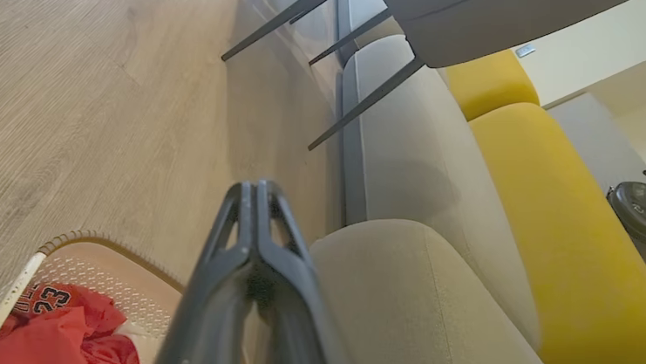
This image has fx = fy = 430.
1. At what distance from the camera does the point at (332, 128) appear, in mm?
1285mm
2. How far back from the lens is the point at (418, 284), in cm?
67.5cm
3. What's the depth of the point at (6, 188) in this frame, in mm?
491mm
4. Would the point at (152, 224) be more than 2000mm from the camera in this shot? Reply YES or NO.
NO
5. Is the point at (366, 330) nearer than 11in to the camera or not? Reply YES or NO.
NO
